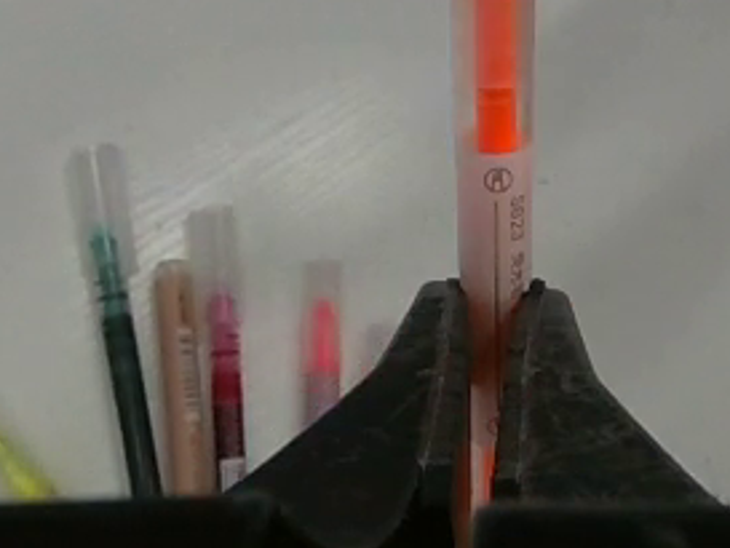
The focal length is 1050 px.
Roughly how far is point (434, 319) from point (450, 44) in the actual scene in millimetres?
302 millimeters
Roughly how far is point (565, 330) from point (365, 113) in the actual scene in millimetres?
282 millimeters
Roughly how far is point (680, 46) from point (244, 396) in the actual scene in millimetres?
245 millimeters
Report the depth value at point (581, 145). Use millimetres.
420 millimeters
